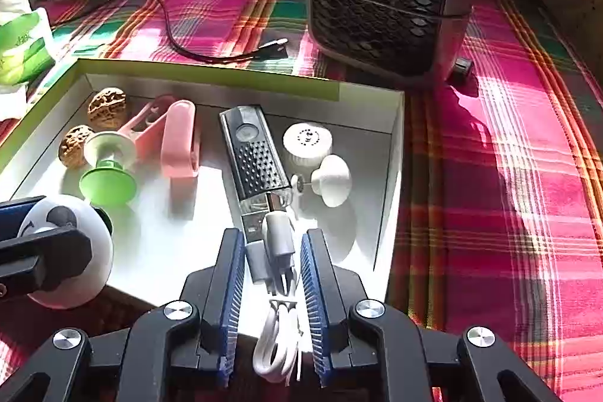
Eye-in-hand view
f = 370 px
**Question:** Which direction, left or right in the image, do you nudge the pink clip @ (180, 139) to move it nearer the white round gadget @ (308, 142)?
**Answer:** right

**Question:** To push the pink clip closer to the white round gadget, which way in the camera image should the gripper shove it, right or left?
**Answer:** right

